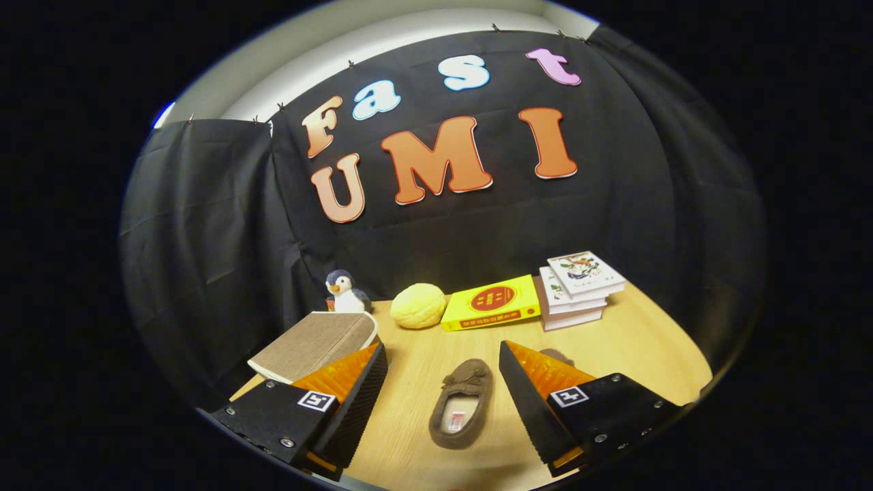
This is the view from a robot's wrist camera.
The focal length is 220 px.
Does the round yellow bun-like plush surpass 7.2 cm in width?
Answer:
yes
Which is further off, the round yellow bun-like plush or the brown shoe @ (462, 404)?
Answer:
the round yellow bun-like plush
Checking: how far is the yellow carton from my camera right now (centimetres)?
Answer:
56.3 cm
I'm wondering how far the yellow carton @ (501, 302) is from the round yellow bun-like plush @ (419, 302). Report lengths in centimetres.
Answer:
22.1 cm
